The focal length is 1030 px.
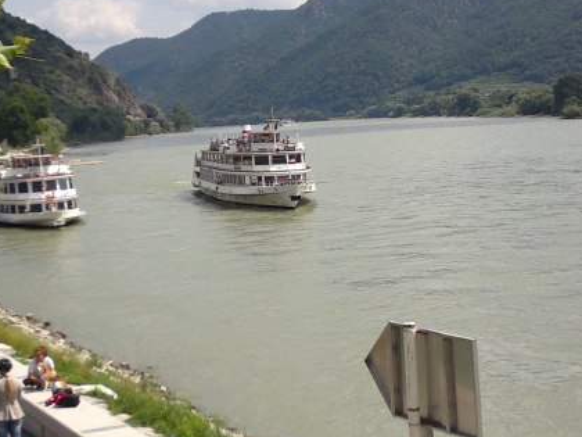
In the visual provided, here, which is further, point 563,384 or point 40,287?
point 40,287

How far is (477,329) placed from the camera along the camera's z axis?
71.2 feet

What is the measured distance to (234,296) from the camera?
27.6 m

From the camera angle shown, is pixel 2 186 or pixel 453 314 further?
pixel 2 186

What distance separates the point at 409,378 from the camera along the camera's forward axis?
17.4 feet

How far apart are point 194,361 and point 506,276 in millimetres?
10512

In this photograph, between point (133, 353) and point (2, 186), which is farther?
point (2, 186)

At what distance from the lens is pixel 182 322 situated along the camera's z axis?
24327 mm

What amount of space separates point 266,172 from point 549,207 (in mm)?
16480

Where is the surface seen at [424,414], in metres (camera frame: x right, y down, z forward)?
(0.69, 1.01, 5.32)

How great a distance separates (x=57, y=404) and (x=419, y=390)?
5557 mm

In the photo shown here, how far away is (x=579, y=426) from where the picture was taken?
15.4 m

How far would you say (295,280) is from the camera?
29350 millimetres

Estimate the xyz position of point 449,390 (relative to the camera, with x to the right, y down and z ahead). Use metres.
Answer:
(0.79, 0.86, 5.15)

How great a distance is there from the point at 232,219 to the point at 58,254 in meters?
11.0

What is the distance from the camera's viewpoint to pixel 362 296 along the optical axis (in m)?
25.9

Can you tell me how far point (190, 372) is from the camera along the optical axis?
1936 cm

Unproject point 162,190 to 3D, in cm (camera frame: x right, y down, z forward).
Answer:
(-829, -179, 6614)

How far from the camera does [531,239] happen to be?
110 ft

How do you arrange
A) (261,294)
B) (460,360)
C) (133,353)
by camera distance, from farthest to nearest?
(261,294)
(133,353)
(460,360)

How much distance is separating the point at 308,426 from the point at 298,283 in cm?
1328

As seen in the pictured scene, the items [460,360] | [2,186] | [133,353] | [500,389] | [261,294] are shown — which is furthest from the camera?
[2,186]

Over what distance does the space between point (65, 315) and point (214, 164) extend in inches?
1260
